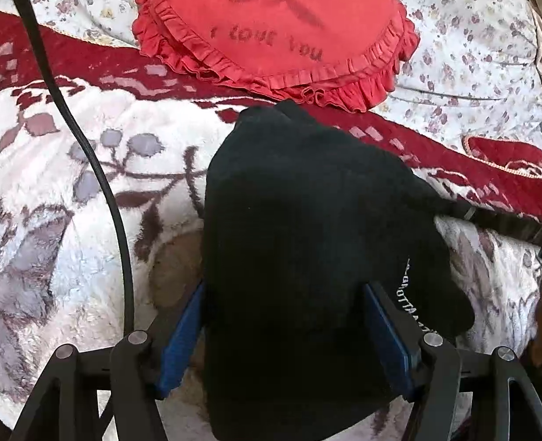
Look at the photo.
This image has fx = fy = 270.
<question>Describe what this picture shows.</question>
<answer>A dark piece of clothing lies on a red and white patterned cover, with a red ruffled cushion behind it and dark gripper parts at the edge of the view.</answer>
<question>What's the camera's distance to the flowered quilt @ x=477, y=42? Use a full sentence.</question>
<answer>As far as I can tell, the flowered quilt @ x=477, y=42 is 408 mm from the camera.</answer>
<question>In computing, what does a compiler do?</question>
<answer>It translates source code into a lower-level form, such as machine code.</answer>
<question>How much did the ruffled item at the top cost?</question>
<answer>Can't tell from the photo.</answer>
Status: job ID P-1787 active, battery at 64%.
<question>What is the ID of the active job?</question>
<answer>The active job ID is P-1787.</answer>
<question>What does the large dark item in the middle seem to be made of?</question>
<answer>It seems to be made of soft fabric.</answer>
